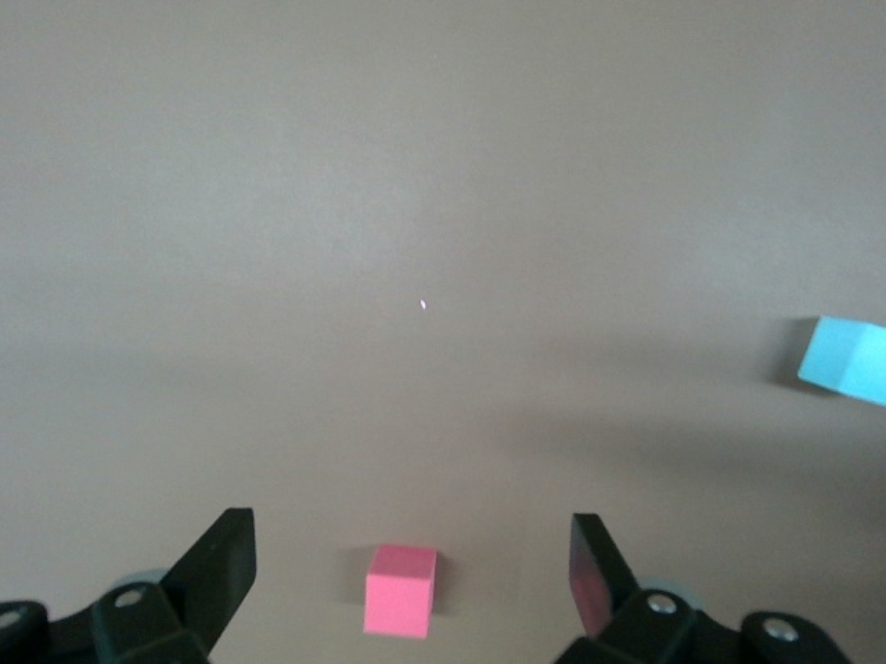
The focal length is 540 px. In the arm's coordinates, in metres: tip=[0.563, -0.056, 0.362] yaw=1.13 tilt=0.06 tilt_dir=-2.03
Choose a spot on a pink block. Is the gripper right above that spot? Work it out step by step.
Pink block: pixel (402, 573)
Where the gripper would land: (461, 368)
Error right in the image ≈ -0.058 m
Error up in the image ≈ -0.191 m
Image right, in the arm's axes = (cos(yaw), sin(yaw)) = (cos(1.13), sin(1.13)) = (0.427, 0.904)
Image up, in the arm's axes = (-sin(yaw), cos(yaw)) = (-0.904, 0.427)
Move = error right × image right + error up × image up = -0.058 × (0.427, 0.904) + (-0.191) × (-0.904, 0.427) = (0.148, -0.134) m
Target = tip + move = (0.563, -0.056) + (0.148, -0.134) = (0.711, -0.190) m
Distance to move = √(0.148² + (-0.134)²) = 0.200 m
Lined up (within 0.02 m)? 0.200 ≥ 0.02, so no
